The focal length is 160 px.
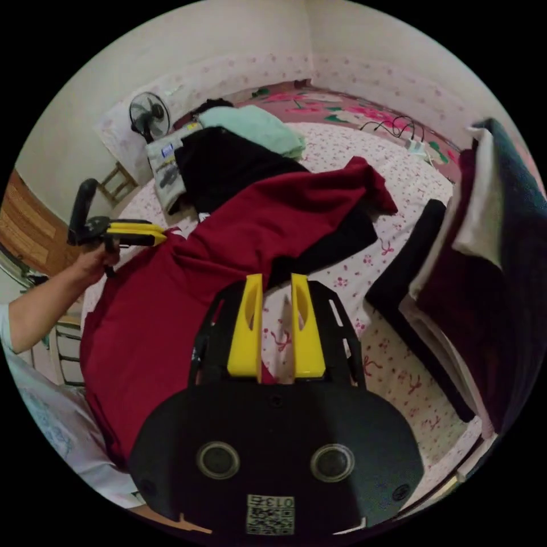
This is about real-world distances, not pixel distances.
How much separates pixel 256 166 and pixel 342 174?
0.155 m

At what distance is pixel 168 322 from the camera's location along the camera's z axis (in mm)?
220

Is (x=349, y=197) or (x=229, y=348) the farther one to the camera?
(x=349, y=197)

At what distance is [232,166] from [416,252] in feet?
1.063

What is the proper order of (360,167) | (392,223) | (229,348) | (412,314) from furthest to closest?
1. (392,223)
2. (360,167)
3. (412,314)
4. (229,348)

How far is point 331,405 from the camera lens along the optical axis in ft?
0.136

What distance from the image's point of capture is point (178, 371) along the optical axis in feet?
0.626

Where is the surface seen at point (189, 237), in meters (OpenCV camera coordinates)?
(-0.137, -0.064, 0.232)

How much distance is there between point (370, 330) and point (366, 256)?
10.8 centimetres

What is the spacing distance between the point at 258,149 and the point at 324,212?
18.3 cm

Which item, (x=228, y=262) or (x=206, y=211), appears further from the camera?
(x=206, y=211)

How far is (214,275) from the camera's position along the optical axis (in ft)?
0.687

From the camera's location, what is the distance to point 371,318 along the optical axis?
7.33 inches

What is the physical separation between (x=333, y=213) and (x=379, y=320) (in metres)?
0.163

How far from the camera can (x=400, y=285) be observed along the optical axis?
14.4cm

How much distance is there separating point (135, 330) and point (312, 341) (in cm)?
32.9

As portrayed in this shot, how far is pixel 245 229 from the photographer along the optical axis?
0.733ft

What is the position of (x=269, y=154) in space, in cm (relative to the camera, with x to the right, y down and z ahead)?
(-1.0, -23.0, 24.8)

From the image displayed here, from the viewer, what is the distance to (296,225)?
0.716 ft

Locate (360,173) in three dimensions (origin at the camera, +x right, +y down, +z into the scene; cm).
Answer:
(12.7, -15.1, 18.3)

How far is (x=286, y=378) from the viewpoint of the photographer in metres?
0.176

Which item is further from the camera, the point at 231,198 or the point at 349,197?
the point at 231,198

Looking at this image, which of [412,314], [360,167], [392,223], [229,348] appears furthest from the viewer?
[392,223]
